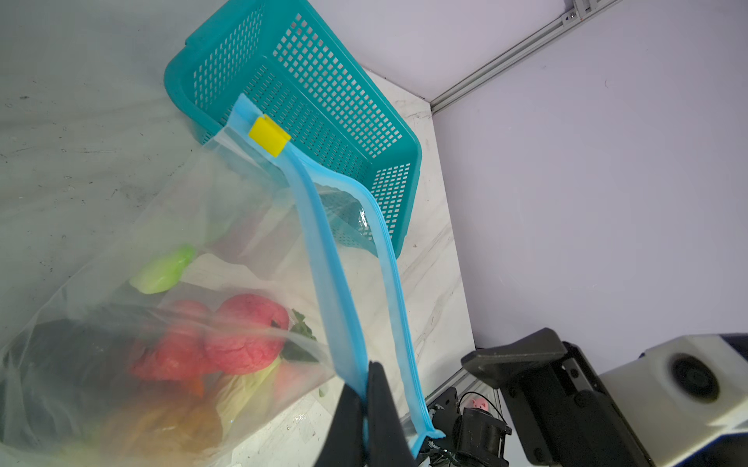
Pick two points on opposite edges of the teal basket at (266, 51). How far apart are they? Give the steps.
Physical size: about 37.6 cm
Opposite edges: (190, 35), (419, 167)
Size in pixels = sqrt((419 - 190)^2 + (167 - 35)^2) = 264 px
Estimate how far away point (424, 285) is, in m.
0.63
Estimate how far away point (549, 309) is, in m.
0.66
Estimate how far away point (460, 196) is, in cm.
81.2
